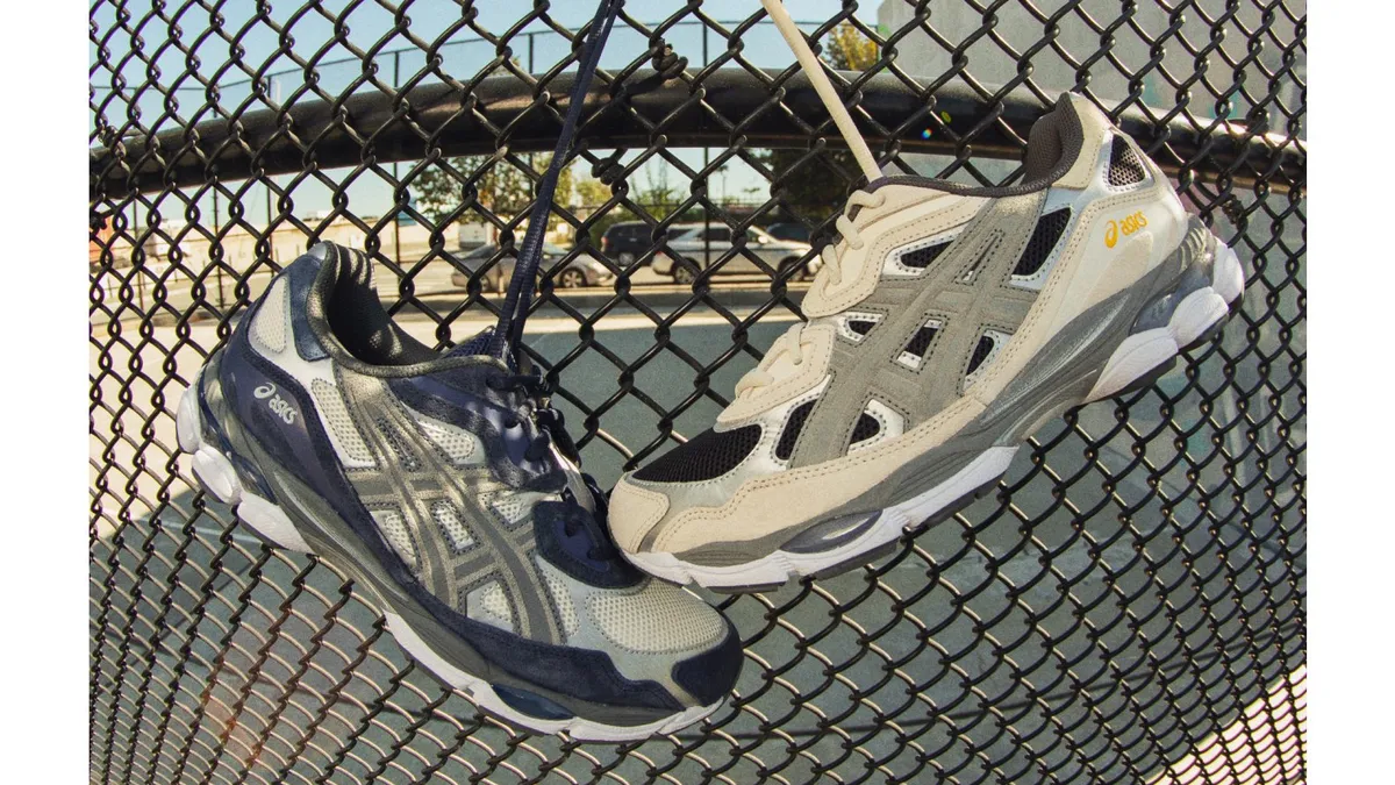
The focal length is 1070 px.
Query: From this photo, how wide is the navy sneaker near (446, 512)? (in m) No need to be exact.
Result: Looks like 0.12 metres.
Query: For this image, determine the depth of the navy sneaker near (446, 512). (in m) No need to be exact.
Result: The camera is 0.47 metres from the navy sneaker near (446, 512).
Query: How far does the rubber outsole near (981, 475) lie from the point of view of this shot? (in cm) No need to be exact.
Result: It's about 47 centimetres away.
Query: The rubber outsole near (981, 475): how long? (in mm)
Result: Around 285 millimetres, longest side.
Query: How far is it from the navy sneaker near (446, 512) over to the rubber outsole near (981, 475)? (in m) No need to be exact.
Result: Around 0.24 metres.
